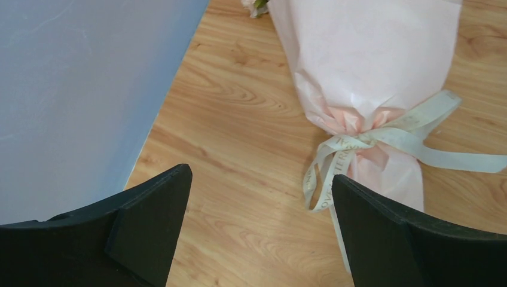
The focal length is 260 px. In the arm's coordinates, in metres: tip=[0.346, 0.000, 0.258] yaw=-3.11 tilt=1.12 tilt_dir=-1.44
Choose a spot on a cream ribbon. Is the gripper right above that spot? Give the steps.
Cream ribbon: at (403, 133)
Going straight down, the gripper lands at: (292, 197)
Error right in the picture ≈ 0.133 m
Error up in the picture ≈ 0.068 m
Picture right, in the arm's axes = (cos(yaw), sin(yaw)) = (cos(-3.11), sin(-3.11)) = (-1.000, -0.032)
Picture up, in the arm's axes = (-sin(yaw), cos(yaw)) = (0.032, -1.000)
Move = error right · picture right + error up · picture up = 0.133 · (-1.000, -0.032) + 0.068 · (0.032, -1.000) = (-0.131, -0.072) m
Goal = tip + move = (0.346, 0.000) + (-0.131, -0.072) = (0.215, -0.072) m
Distance to move = √((-0.131)² + (-0.072)²) = 0.149 m
Lined up (within 0.02 m)? 0.149 ≥ 0.02, so no
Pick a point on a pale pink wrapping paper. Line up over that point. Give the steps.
Pale pink wrapping paper: at (368, 48)
Going straight down, the gripper lands at: (292, 197)
Error right in the picture ≈ 0.096 m
Error up in the picture ≈ 0.159 m
Picture right, in the arm's axes = (cos(yaw), sin(yaw)) = (cos(-3.11), sin(-3.11)) = (-1.000, -0.032)
Picture up, in the arm's axes = (-sin(yaw), cos(yaw)) = (0.032, -1.000)
Move = error right · picture right + error up · picture up = 0.096 · (-1.000, -0.032) + 0.159 · (0.032, -1.000) = (-0.091, -0.162) m
Goal = tip + move = (0.346, 0.000) + (-0.091, -0.162) = (0.255, -0.162) m
Distance to move = √((-0.091)² + (-0.162)²) = 0.186 m
Lined up before moving (within 0.02 m)? 0.186 ≥ 0.02, so no
